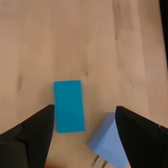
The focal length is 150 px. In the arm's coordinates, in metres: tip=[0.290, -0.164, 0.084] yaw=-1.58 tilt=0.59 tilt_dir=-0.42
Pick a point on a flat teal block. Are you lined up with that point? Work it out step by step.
Flat teal block: at (69, 106)
Going straight down, the gripper lands at: (62, 112)
Error right in the image: about 0.008 m
Error up in the image: about 0.007 m
Image right, in the arm's axes = (cos(yaw), sin(yaw)) = (cos(-1.58), sin(-1.58)) = (-0.009, -1.000)
Image up, in the arm's axes = (-sin(yaw), cos(yaw)) = (1.000, -0.009)
Move = error right * image right + error up * image up = 0.008 * (-0.009, -1.000) + 0.007 * (1.000, -0.009) = (0.007, -0.008) m
Goal = tip + move = (0.290, -0.164) + (0.007, -0.008) = (0.297, -0.172) m
Length of the move = sqrt(0.007^2 + (-0.008)^2) = 0.011 m
Lined up (within 0.02 m)? 0.011 < 0.02, so yes
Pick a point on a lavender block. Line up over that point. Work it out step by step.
Lavender block: at (109, 139)
Going straight down, the gripper lands at: (62, 112)
Error right in the image: about 0.054 m
Error up in the image: about -0.032 m
Image right, in the arm's axes = (cos(yaw), sin(yaw)) = (cos(-1.58), sin(-1.58)) = (-0.009, -1.000)
Image up, in the arm's axes = (-sin(yaw), cos(yaw)) = (1.000, -0.009)
Move = error right * image right + error up * image up = 0.054 * (-0.009, -1.000) + (-0.032) * (1.000, -0.009) = (-0.032, -0.054) m
Goal = tip + move = (0.290, -0.164) + (-0.032, -0.054) = (0.258, -0.218) m
Length of the move = sqrt((-0.032)^2 + (-0.054)^2) = 0.063 m
Lined up before moving (within 0.02 m)? 0.063 >= 0.02, so no
